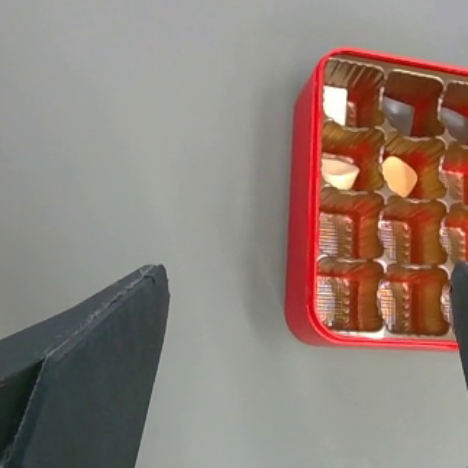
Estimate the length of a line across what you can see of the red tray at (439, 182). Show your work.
Real span ≈ 18.3 cm
Edges: (434, 348), (444, 67)
Apparent span = √((444 − 434)² + (348 − 67)²) = 281 px
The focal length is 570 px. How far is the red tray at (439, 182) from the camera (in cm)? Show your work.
Depth = focal length × real span ÷ apparent span = 570 × 18.3 ÷ 281 = 37.1 cm
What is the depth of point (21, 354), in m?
0.087
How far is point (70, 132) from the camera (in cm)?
35.5
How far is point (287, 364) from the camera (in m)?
0.356
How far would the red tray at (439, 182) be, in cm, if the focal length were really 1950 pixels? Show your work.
Depth = focal length × real span ÷ apparent span = 1950 × 18.3 ÷ 281 = 127.0 cm
